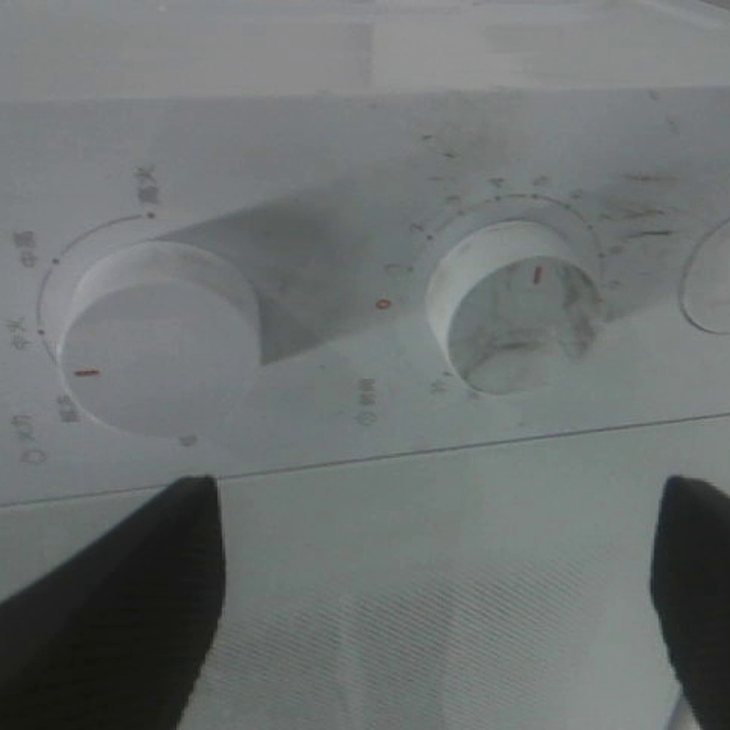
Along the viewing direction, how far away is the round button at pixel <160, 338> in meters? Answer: It's about 0.144 m away.
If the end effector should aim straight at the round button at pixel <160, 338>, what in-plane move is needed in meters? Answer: About 0.051 m to the left and 0.020 m up.
